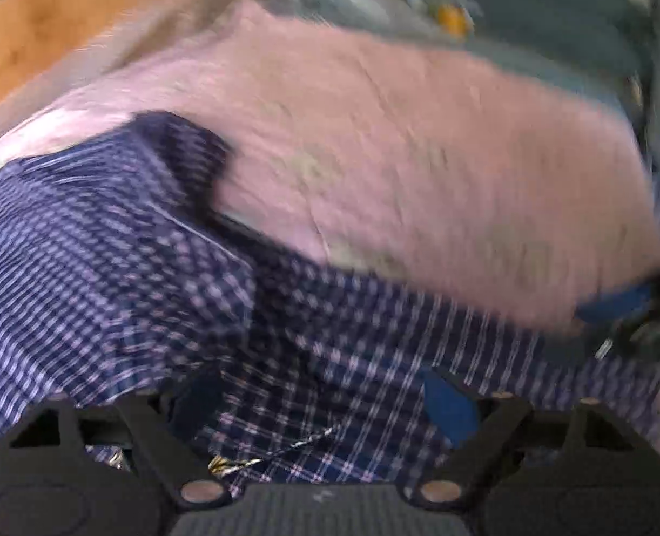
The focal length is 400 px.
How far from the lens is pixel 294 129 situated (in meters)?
0.33

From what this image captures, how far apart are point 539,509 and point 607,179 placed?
383 mm

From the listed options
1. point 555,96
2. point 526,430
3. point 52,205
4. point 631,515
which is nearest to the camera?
point 631,515

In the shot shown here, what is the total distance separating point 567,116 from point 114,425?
1.625 feet

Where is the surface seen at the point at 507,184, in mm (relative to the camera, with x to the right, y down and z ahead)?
(144, -68, 300)

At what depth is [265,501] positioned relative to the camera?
0.181 feet

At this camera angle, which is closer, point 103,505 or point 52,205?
point 103,505

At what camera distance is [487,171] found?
12.12 inches

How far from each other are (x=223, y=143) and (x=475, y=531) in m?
0.32

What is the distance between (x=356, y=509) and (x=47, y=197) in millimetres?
336

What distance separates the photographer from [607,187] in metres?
0.31

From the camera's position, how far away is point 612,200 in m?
0.30

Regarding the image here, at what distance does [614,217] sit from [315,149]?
0.884 feet

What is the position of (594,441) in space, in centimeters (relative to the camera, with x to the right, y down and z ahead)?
(6.0, 3.9, 7.0)

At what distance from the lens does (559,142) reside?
34.7 cm

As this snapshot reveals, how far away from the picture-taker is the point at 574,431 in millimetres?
70

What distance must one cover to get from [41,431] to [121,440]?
0.02 meters

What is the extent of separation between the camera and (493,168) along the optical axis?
31.2cm

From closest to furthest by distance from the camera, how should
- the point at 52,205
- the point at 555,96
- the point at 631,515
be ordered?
the point at 631,515
the point at 52,205
the point at 555,96

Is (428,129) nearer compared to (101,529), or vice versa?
(101,529)

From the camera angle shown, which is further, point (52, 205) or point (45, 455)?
point (52, 205)

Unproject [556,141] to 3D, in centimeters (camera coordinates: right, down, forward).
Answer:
(22.9, -13.0, 34.7)

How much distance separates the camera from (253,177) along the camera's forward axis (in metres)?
0.29
